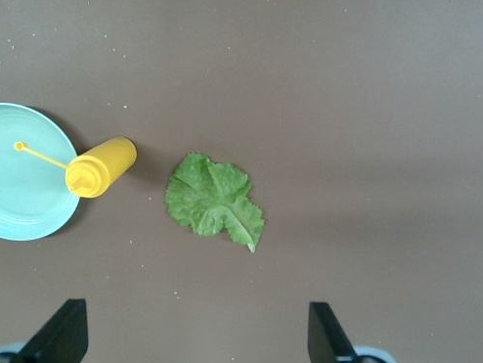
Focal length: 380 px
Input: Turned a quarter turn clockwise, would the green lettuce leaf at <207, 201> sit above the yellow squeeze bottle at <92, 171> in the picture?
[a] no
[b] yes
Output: a
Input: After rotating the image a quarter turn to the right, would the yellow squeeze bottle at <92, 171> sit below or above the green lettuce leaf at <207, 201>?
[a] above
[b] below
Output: a
